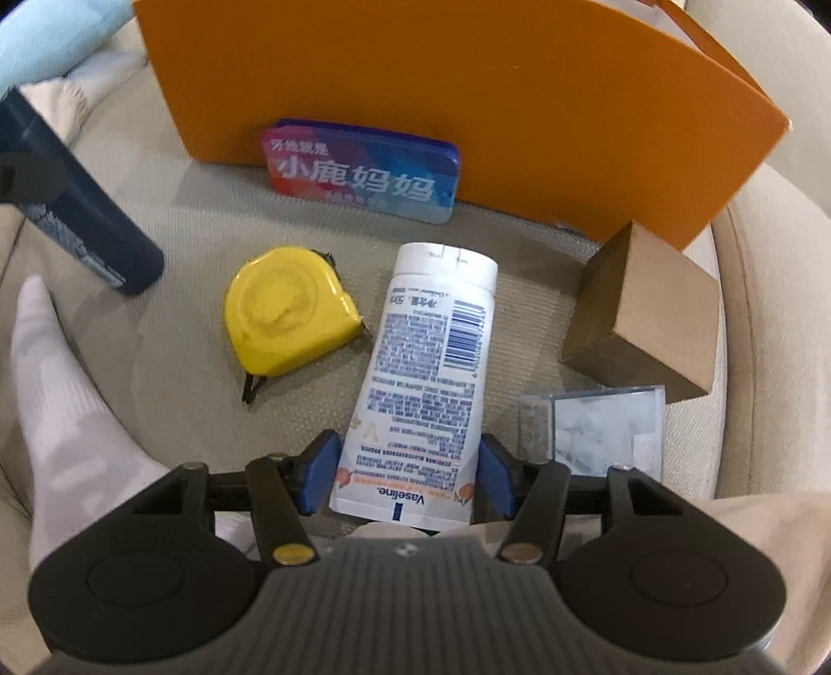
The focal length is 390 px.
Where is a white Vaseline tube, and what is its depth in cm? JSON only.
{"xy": [426, 374], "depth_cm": 14.9}
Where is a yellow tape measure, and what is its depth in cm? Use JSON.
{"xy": [289, 312], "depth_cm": 15.6}
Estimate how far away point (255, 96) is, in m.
0.138
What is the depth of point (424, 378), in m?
0.148
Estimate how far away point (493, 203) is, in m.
0.187
